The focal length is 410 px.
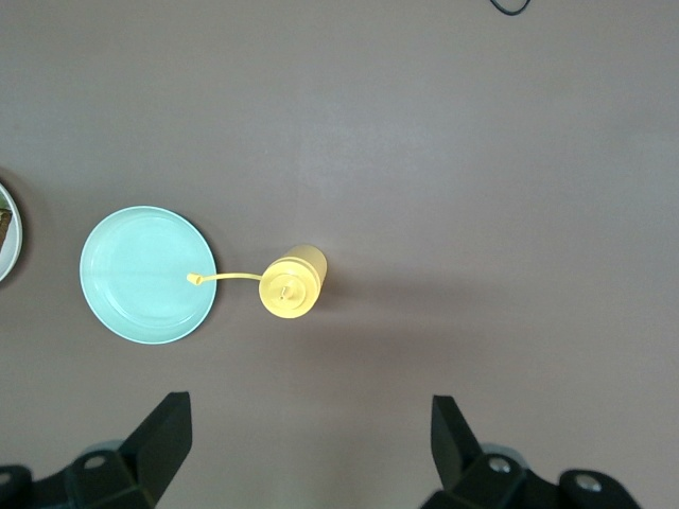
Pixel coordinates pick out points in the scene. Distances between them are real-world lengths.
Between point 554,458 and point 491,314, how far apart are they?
24.6 cm

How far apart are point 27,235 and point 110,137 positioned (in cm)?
19.8

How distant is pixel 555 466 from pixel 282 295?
510mm

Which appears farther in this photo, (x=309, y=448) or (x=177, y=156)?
(x=309, y=448)

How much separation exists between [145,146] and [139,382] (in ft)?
1.16

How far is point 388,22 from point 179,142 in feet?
1.08

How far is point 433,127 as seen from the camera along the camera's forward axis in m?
0.56

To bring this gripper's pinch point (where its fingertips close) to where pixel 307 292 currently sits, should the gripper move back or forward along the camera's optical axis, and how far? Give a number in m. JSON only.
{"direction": "forward", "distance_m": 0.262}

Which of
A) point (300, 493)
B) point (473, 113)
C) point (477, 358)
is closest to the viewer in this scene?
point (473, 113)

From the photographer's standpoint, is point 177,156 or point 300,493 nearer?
point 177,156

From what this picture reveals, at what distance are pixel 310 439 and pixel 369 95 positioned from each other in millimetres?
510

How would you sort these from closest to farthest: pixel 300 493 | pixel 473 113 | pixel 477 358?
pixel 473 113 → pixel 477 358 → pixel 300 493

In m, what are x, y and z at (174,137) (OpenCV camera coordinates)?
(-0.236, -0.168, 0.575)

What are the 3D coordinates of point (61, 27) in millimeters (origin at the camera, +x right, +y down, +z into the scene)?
(-389, -317, 563)

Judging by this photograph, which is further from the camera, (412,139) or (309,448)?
(309,448)

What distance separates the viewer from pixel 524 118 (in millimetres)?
551

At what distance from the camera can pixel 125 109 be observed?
1.881ft

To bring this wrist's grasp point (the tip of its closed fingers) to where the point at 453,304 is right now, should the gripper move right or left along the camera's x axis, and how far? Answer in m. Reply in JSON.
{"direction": "right", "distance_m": 0.170}

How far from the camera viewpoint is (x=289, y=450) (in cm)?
62.8

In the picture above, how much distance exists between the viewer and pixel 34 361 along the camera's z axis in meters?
0.63

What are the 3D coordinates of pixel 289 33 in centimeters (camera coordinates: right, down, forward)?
(-7.2, -30.1, 55.0)

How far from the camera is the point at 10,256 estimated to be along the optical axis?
1.947 ft

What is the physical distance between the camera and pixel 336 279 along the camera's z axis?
1.935ft

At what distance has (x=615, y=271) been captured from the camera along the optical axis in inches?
22.47

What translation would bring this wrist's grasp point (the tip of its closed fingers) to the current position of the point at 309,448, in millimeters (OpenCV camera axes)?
(-39, 234, 462)

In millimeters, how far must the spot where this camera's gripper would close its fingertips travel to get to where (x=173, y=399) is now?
54

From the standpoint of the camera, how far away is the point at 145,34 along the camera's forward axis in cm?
55.9
